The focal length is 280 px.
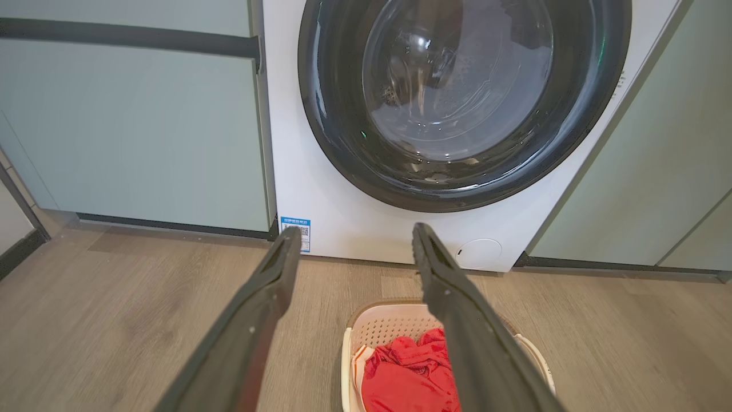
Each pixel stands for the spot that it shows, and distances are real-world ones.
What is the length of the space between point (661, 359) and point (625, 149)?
517mm

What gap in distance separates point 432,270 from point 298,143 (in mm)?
471

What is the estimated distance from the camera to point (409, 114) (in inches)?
19.51

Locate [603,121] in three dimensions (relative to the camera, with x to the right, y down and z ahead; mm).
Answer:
(425, -135, 485)

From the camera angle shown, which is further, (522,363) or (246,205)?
(246,205)

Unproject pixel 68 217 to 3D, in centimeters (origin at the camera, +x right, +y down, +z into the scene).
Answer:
(-78.8, 5.5, 71.1)

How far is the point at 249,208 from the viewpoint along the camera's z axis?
0.626 metres

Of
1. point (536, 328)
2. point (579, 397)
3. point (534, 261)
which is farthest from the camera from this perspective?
point (534, 261)

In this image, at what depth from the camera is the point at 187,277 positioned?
2.120 ft

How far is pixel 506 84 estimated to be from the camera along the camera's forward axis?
45.8cm

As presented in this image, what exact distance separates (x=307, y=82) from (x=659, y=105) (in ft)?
2.062

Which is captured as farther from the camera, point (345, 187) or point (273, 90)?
point (345, 187)

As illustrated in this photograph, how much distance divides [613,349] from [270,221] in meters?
0.857

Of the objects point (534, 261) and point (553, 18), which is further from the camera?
point (534, 261)

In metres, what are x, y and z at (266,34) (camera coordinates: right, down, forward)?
(-0.143, -0.237, 0.404)

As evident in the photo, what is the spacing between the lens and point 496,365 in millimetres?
57

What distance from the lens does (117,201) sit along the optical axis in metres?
0.615

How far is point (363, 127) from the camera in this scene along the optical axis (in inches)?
19.35

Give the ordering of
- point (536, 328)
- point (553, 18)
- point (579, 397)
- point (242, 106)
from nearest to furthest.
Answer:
point (553, 18) → point (242, 106) → point (579, 397) → point (536, 328)

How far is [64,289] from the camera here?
1.905 ft

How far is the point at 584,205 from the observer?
0.619 metres

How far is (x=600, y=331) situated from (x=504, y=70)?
26.61 inches

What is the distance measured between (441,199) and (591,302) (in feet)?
1.870
